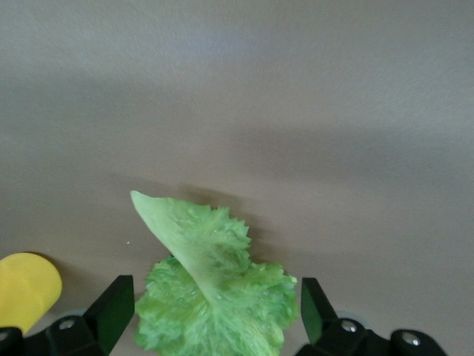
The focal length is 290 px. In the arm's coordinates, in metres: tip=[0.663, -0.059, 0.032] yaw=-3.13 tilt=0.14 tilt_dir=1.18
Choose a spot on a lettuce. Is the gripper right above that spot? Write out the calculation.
Lettuce: at (211, 302)
Going straight down, the gripper lands at: (221, 275)
Gap right in the picture: about -0.007 m
Gap up in the picture: about -0.019 m
Picture right, in the arm's axes = (cos(yaw), sin(yaw)) = (cos(-3.13), sin(-3.13)) = (-1.000, -0.012)
Picture up, in the arm's axes = (-sin(yaw), cos(yaw)) = (0.012, -1.000)
Move = gap right * picture right + gap up * picture up = -0.007 * (-1.000, -0.012) + (-0.019) * (0.012, -1.000) = (0.007, 0.019) m
New position = tip + move = (0.663, -0.059) + (0.007, 0.019) = (0.670, -0.040) m
Distance to move = sqrt(0.007^2 + 0.019^2) = 0.02025 m
Lined up (within 0.02 m)? 0.02025 >= 0.02, so no
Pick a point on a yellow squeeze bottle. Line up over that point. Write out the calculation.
Yellow squeeze bottle: at (30, 279)
Going straight down, the gripper lands at: (221, 275)
Gap right in the picture: about -0.126 m
Gap up in the picture: about -0.010 m
Picture right, in the arm's axes = (cos(yaw), sin(yaw)) = (cos(-3.13), sin(-3.13)) = (-1.000, -0.012)
Picture up, in the arm's axes = (-sin(yaw), cos(yaw)) = (0.012, -1.000)
Move = gap right * picture right + gap up * picture up = -0.126 * (-1.000, -0.012) + (-0.010) * (0.012, -1.000) = (0.126, 0.012) m
New position = tip + move = (0.663, -0.059) + (0.126, 0.012) = (0.789, -0.047) m
Distance to move = sqrt(0.126^2 + 0.012^2) = 0.127 m
Lined up before moving (within 0.02 m)? 0.127 >= 0.02, so no
